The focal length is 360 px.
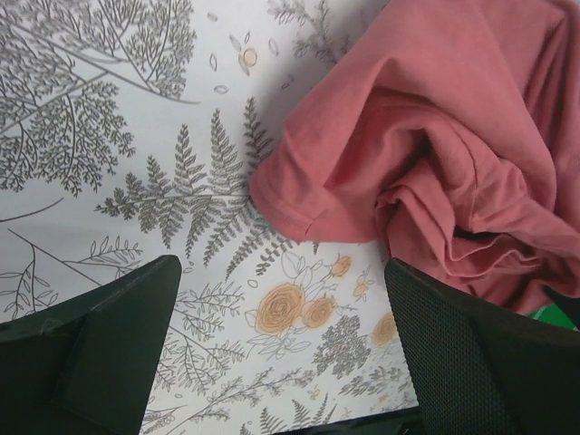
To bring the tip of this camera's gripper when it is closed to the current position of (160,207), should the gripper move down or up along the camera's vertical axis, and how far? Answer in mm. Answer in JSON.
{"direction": "up", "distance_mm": 24}

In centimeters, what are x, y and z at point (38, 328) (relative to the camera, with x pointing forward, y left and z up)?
(7.2, 5.0, -2.2)

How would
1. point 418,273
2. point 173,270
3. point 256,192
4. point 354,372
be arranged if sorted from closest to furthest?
point 418,273
point 173,270
point 256,192
point 354,372

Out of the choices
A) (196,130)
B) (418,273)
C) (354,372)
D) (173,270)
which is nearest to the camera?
(418,273)

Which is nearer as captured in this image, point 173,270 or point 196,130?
point 173,270

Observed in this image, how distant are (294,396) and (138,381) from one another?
0.709 feet

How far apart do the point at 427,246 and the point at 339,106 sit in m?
0.119

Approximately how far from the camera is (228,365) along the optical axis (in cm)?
23.7

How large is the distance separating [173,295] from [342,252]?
149 millimetres

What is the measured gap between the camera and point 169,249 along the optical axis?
0.182 m

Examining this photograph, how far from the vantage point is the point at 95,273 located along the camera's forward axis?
0.164m

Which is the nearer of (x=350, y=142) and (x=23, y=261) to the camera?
(x=23, y=261)

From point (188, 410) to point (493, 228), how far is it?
232mm

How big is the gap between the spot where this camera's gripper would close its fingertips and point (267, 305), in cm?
9.6

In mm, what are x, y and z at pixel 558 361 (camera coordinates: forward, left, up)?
(55, -43, -22)

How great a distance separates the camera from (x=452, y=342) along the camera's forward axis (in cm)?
8.9

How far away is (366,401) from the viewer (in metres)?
0.375

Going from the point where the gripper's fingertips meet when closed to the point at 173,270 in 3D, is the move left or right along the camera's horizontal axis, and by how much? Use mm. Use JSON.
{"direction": "left", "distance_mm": 43}

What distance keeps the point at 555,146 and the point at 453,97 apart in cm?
12.4

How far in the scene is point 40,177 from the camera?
0.138 metres

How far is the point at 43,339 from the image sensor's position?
6.6cm

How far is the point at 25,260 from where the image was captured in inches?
5.74

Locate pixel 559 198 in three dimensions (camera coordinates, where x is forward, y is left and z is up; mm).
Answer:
(242, -191, 15)

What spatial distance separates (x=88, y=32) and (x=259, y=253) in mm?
138

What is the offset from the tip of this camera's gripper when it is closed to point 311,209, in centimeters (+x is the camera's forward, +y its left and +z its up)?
(4.3, -1.7, 2.4)

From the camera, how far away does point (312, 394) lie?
0.308m
